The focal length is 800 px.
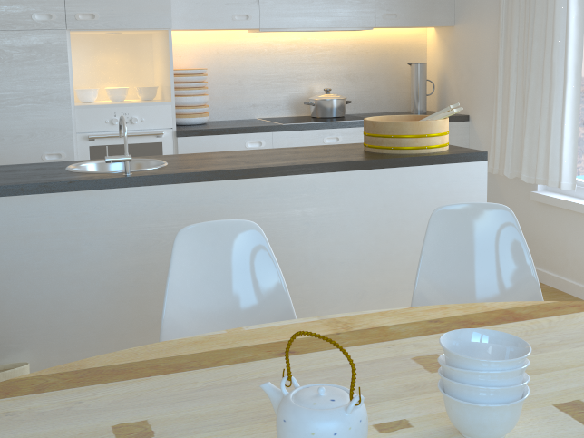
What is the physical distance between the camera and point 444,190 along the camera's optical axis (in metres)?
3.38

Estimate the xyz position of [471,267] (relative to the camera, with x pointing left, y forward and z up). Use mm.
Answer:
(-564, 2541, -153)

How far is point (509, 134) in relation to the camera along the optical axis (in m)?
4.81

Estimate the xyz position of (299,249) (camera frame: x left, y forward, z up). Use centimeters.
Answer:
(-3, 320, -12)

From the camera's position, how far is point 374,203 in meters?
3.28

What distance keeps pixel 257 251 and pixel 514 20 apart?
2998mm

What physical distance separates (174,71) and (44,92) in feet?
2.91

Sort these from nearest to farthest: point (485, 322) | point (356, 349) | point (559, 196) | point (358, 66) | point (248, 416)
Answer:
point (248, 416)
point (356, 349)
point (485, 322)
point (559, 196)
point (358, 66)

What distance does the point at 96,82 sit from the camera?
5.12 metres

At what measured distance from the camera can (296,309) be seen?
3.25 metres

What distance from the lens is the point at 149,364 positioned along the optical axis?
5.67 ft

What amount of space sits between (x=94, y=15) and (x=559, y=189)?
2.86 metres

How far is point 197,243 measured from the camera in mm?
2327

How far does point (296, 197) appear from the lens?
10.4 ft

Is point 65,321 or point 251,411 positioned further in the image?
point 65,321

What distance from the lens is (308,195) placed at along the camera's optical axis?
317 centimetres

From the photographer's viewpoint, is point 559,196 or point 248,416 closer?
point 248,416

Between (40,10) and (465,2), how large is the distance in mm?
2735

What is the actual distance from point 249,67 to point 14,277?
9.70 ft

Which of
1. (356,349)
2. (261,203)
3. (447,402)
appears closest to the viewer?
(447,402)

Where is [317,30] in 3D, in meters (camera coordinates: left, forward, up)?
(-0.17, 5.17, 1.23)

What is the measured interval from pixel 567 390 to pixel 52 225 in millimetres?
1928

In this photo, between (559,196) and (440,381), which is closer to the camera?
(440,381)
